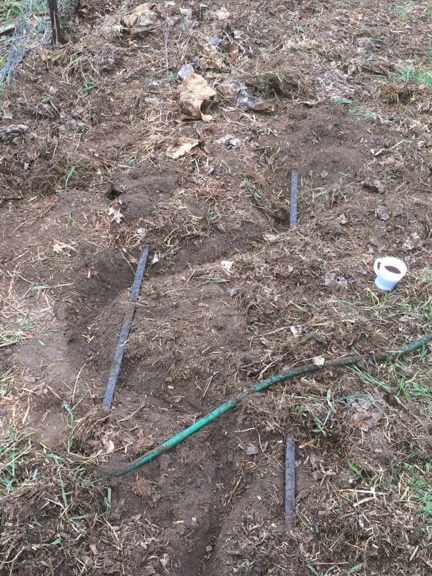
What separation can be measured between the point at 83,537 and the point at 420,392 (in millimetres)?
1555

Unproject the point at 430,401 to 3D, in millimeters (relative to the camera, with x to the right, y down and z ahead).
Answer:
(958, 509, 2389)

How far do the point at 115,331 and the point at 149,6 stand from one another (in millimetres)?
3183

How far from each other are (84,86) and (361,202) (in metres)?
2.15

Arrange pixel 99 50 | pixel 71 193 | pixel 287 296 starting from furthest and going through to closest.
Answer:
1. pixel 99 50
2. pixel 71 193
3. pixel 287 296

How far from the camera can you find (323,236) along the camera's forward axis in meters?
2.97

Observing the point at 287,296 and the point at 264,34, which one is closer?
the point at 287,296

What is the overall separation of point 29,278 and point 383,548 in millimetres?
2048

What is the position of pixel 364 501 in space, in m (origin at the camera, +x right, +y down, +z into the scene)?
(0.57, 0.82, 2.07)

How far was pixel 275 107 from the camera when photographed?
376 cm

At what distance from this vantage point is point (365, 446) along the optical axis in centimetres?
221

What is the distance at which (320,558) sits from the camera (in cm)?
196

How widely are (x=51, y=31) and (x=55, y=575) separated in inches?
149

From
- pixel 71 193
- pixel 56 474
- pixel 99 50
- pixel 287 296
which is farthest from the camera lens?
pixel 99 50

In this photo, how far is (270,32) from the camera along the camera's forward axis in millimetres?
4404

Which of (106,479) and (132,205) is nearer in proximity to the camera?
(106,479)

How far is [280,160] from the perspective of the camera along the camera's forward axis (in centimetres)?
341

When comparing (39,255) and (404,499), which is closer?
(404,499)

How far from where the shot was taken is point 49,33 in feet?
13.3

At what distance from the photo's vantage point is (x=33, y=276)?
277 centimetres

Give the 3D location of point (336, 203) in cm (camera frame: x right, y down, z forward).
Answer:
(73, -51, 318)

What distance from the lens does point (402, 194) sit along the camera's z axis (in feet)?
10.6

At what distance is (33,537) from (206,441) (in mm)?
756
